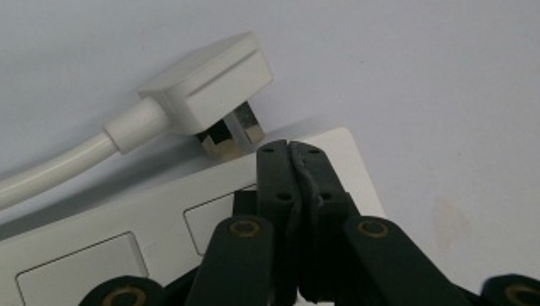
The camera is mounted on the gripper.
Prompt: Distance from camera: which is greater, the spot at pixel (506, 259) or the spot at pixel (191, 249)?
Options: the spot at pixel (506, 259) | the spot at pixel (191, 249)
Response: the spot at pixel (506, 259)

Prompt: How far does the camera sit from the spot at pixel (143, 43)?
Options: 41 mm | 138 mm | 75 mm | 22 mm
Response: 138 mm

Prompt: Which is at a greater distance from the camera, the spot at pixel (379, 80) or the spot at pixel (118, 225)?
Options: the spot at pixel (379, 80) | the spot at pixel (118, 225)
Response: the spot at pixel (379, 80)

Prompt: i need the depth for the spot at pixel (535, 39)
Options: 52 mm | 130 mm | 82 mm | 206 mm
Response: 206 mm

Prompt: From where this photo was taken, how far away is the spot at pixel (410, 264)?
Options: 35 mm | 64 mm
Response: 64 mm

